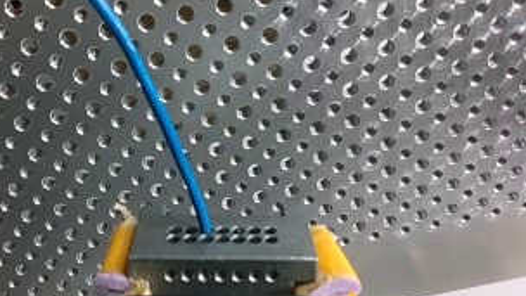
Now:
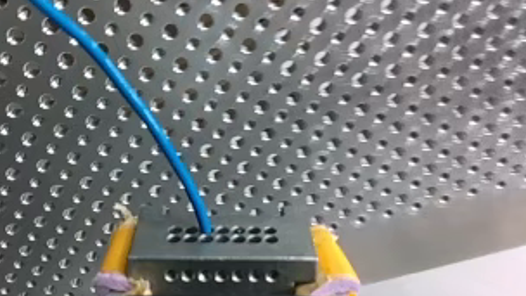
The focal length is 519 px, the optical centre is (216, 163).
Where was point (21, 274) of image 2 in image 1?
[32, 267]
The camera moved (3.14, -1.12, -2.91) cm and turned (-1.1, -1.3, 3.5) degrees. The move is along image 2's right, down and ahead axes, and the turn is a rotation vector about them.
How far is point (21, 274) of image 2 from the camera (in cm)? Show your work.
In image 1: (32, 267)
Lens distortion: small
Corrected for the turn = (32, 267) rotated by (1.1, 1.3, -3.5) degrees = (52, 266)
Disparity in x = 52 - 21 = 31 px
Pixels from centre = 52 - 216 = -164 px
Depth = (focal length × move right - pixels from centre × move ahead) / disparity = (519 × 3.14 - (-164) × (-2.91)) / 31 = (1629.66 - 477.24) / 31 = 1152.42 / 31 = 37.2 cm
